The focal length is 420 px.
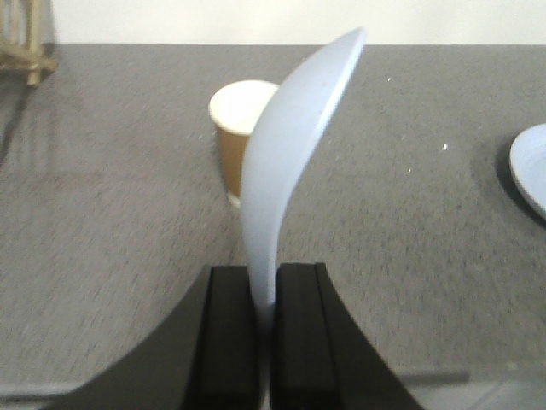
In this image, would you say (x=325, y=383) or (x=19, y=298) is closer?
(x=325, y=383)

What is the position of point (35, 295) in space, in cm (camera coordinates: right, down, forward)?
(-22.7, 10.7, 42.5)

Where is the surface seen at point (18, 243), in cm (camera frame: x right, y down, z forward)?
(-26.9, 6.0, 46.9)

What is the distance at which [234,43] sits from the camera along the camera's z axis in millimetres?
795

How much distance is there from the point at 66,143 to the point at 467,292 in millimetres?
532

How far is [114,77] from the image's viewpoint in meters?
0.704

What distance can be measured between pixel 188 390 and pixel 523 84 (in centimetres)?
82.1

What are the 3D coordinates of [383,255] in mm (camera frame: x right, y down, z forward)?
(136, 75, 467)

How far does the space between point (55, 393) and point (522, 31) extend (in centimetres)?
93.5

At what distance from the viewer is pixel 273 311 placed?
100 mm

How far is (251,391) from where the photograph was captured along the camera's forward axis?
0.241 ft

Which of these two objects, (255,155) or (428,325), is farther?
(428,325)

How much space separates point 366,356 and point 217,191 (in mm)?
456

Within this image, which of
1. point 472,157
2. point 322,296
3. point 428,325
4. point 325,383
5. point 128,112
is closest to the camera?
point 325,383

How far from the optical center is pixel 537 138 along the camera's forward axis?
1.912 feet

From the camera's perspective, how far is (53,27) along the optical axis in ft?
2.491

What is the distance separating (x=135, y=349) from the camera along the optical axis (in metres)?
0.078

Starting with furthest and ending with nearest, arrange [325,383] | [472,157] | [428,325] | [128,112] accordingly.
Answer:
[128,112] > [472,157] > [428,325] > [325,383]

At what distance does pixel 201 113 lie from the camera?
64.3 cm

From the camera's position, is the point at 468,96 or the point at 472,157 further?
the point at 468,96

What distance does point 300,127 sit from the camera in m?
0.093

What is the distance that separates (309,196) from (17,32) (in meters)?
0.537

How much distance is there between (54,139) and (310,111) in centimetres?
58.2
